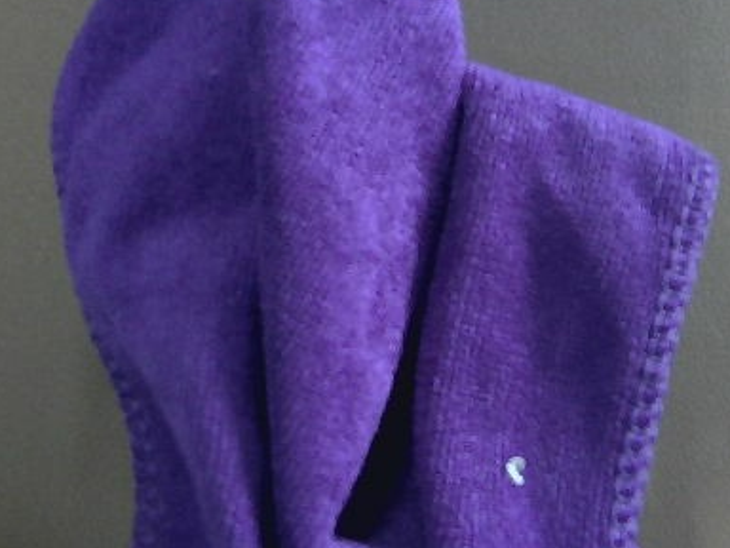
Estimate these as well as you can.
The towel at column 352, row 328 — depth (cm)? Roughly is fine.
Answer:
14 centimetres.
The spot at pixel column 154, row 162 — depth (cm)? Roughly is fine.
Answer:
15 centimetres.
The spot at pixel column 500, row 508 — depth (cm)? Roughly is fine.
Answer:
14 centimetres.
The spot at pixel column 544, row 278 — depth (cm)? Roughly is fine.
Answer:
15 centimetres.
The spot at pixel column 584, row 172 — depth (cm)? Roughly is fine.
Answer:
15 centimetres.
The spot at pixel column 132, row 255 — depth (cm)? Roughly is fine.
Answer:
15 centimetres.
